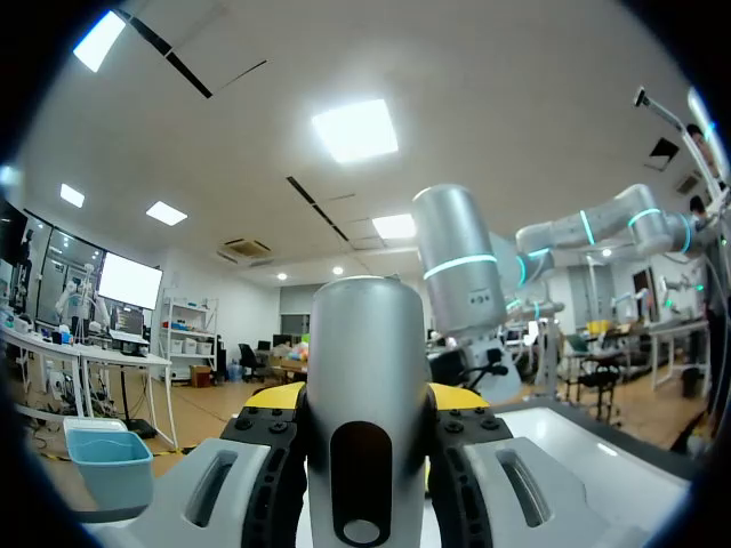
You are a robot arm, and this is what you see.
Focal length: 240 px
Where along the depth axis is the spot at pixel <527, 170>, counting from the camera? [m] Round it. Answer: 2.1
What's the distance between the probe at <366, 365> and the spot at pixel <264, 223>? [m] Round it. Answer: 3.6
Please report the distance between the lens and the spot at pixel <270, 179>. [m] Round it. Answer: 2.3
Seen from the camera, which is farther off, the probe at <366, 365> or the spot at pixel <264, 223>? Answer: spot at pixel <264, 223>
What depth would a depth sensor at the camera report for the spot at pixel <273, 113>? [m] Round it. Answer: 1.5
Camera distance of the spot at pixel <491, 214>? [m] Round it. Answer: 3.0
How far apart are the spot at pixel <452, 397> and the spot at pixel <271, 329> in real space, point to point? [m] Round it. Answer: 6.3
The spot at pixel <452, 397> vs the spot at pixel <271, 329>, which is nearer the lens? Answer: spot at pixel <452, 397>
